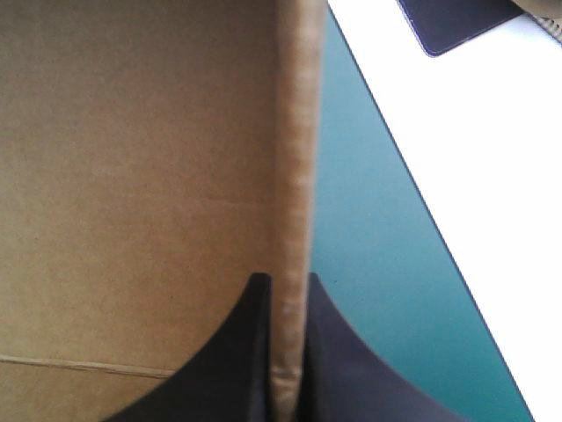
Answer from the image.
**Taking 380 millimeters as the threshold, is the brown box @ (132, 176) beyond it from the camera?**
No.

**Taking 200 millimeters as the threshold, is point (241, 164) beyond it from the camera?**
No.

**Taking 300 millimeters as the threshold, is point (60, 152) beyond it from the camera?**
No.

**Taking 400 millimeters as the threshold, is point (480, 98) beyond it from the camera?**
No.

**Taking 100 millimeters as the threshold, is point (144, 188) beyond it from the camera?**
Yes.

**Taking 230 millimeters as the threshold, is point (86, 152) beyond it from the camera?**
No.

